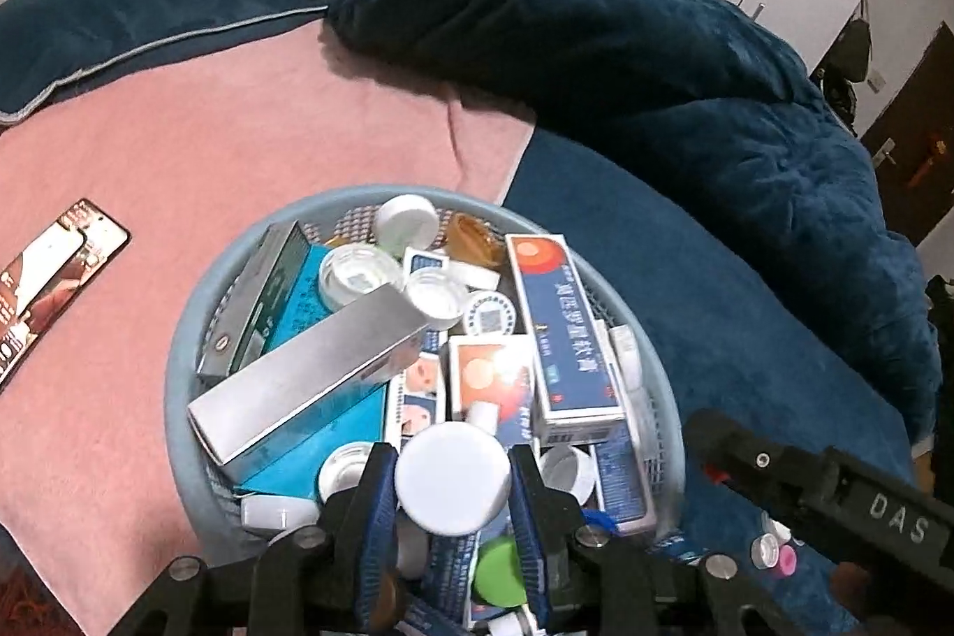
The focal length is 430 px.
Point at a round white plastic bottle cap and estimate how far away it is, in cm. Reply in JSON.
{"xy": [406, 221], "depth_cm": 23.2}
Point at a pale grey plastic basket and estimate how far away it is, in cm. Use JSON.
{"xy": [344, 212], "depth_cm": 22.1}
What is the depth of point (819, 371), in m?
0.478
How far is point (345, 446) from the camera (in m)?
0.144
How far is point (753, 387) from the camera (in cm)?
38.6
